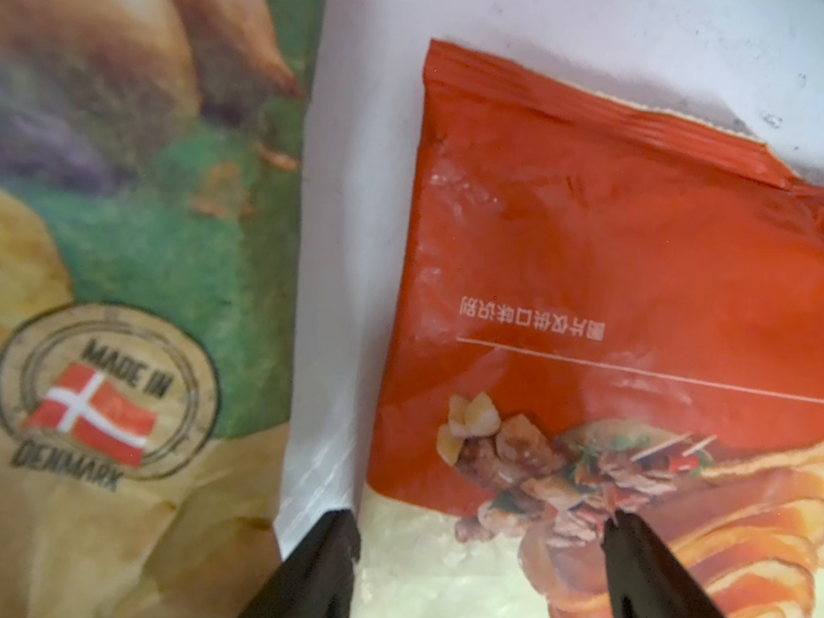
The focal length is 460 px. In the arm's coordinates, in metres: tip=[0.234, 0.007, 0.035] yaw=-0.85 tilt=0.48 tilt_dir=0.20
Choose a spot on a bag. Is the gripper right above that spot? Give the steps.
Bag: at (696, 342)
Going straight down, the gripper lands at: (465, 511)
Gap right in the image ≈ 0.052 m
Gap up in the image ≈ 0.036 m
Image right, in the arm's axes = (cos(yaw), sin(yaw)) = (cos(-0.85), sin(-0.85)) = (0.660, -0.751)
Image up, in the arm's axes = (-sin(yaw), cos(yaw)) = (0.751, 0.660)
Move = gap right × image right + gap up × image up = 0.052 × (0.660, -0.751) + 0.036 × (0.751, 0.660) = (0.061, -0.015) m
New position = tip + move = (0.234, 0.007) + (0.061, -0.015) = (0.295, -0.008) m
Distance to move = √(0.061² + (-0.015)²) = 0.063 m
Lined up (within 0.02 m)? 0.063 ≥ 0.02, so no
